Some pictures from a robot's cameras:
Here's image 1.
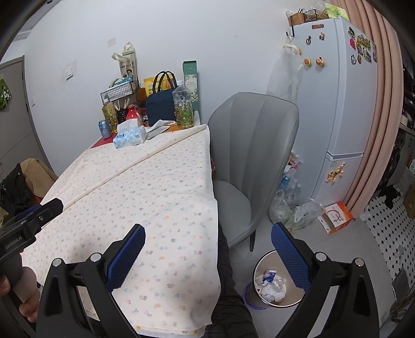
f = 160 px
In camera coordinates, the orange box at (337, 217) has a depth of 90 cm.
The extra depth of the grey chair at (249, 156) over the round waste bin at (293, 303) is 33 cm.
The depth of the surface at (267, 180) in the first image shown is 54 cm.
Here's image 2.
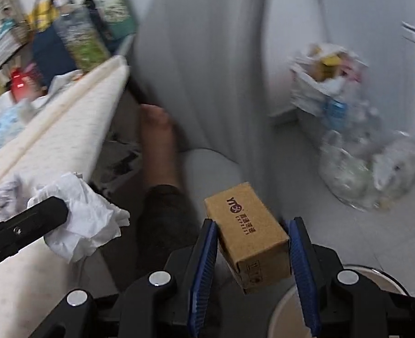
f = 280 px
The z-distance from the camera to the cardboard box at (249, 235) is 12 cm.
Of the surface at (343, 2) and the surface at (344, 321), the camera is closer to the surface at (344, 321).
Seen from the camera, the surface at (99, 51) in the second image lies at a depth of 64 cm.
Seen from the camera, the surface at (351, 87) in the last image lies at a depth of 88 cm.
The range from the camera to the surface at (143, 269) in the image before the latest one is 23 cm.
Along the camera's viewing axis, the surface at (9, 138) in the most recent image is 57 cm out.
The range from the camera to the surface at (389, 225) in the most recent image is 80 cm.
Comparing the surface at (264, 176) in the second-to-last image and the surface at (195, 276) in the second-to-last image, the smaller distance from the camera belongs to the surface at (195, 276) in the second-to-last image.
